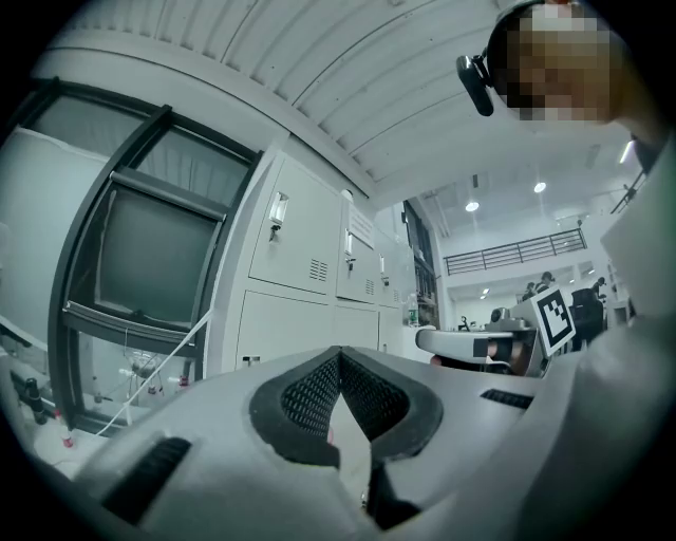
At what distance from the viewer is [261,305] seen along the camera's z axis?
1.171 ft

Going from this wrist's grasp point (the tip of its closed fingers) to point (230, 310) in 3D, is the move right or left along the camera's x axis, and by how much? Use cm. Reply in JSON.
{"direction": "left", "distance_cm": 24.1}

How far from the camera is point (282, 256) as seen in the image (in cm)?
42.1

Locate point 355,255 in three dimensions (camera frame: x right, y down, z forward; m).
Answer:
(0.073, -0.054, 0.657)

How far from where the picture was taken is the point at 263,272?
376 mm

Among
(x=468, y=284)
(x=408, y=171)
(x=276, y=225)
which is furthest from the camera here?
(x=468, y=284)

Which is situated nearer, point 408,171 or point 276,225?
point 276,225

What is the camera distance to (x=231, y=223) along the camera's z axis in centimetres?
91.2

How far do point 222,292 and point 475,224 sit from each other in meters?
6.236

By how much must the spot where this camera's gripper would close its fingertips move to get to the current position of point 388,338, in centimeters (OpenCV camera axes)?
(24.6, 30.4, 64.0)

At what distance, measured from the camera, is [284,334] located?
0.384 metres

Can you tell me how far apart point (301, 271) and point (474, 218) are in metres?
5.946

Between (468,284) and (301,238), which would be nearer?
(301,238)

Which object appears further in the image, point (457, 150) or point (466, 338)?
point (457, 150)

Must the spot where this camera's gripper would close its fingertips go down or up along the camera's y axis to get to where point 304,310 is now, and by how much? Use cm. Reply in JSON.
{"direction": "down", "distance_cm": 6.7}

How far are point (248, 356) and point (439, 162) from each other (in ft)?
6.821

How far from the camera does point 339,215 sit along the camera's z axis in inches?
24.72

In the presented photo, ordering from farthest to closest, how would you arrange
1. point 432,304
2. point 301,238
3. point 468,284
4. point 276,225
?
point 468,284
point 432,304
point 301,238
point 276,225

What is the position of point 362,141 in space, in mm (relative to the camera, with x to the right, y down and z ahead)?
(240, -1229, 1297)

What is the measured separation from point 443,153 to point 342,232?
1581 mm

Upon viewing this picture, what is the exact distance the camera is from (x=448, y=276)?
4.605 m

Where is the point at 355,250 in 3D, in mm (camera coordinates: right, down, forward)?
(73, -72, 662)

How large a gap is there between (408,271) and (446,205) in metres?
4.576

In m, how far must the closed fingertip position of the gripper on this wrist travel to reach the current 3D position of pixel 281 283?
0.336

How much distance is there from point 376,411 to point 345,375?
30mm

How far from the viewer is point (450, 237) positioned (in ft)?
15.213

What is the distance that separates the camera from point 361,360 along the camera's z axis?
86mm
